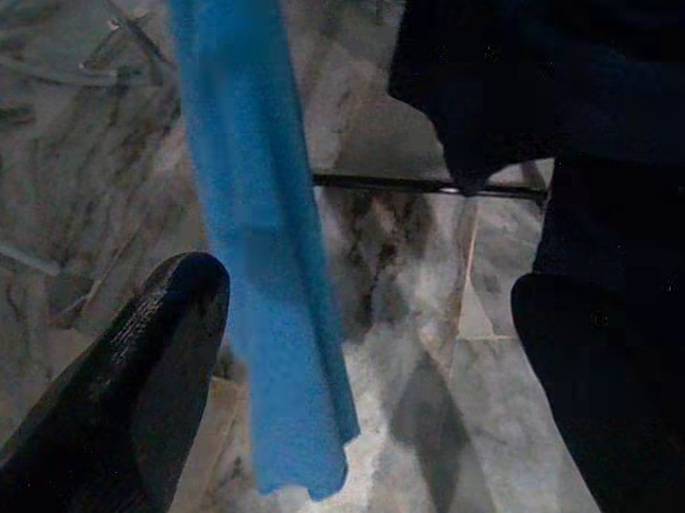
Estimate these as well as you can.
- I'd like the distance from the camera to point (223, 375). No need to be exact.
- About 68 cm.
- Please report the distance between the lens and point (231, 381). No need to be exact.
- About 68 cm.
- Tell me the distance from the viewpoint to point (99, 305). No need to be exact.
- About 73 cm.
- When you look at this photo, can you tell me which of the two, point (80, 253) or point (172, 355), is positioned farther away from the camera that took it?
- Point (80, 253).
